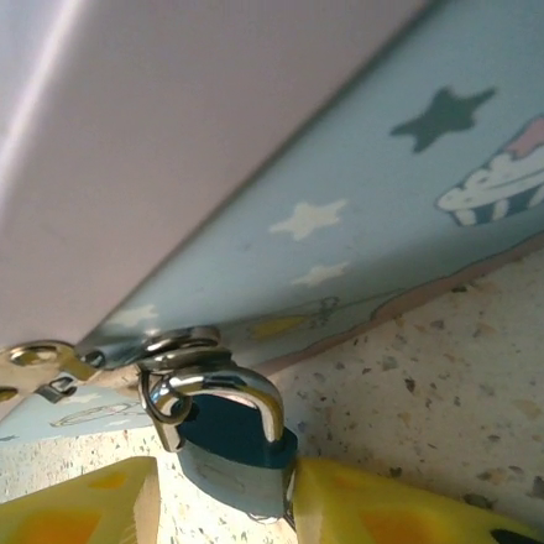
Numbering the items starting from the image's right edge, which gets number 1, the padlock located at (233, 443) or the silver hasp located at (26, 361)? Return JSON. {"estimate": "the padlock"}
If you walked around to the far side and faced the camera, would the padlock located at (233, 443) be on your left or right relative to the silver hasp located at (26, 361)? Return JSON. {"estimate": "left"}
